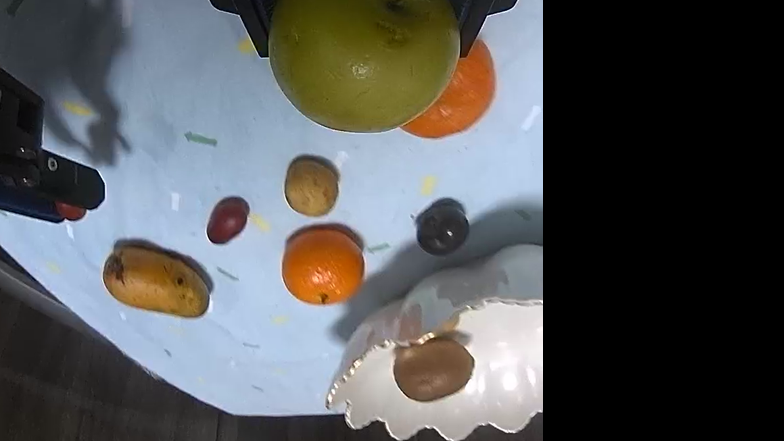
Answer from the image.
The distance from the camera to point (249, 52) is 16.0 cm.
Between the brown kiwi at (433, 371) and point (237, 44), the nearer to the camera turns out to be point (237, 44).
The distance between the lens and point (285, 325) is 32.8 cm.
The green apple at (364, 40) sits 7.6 cm from the camera.
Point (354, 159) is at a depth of 19.6 cm.
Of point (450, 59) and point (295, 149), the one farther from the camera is point (295, 149).
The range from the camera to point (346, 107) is 8.8 cm.
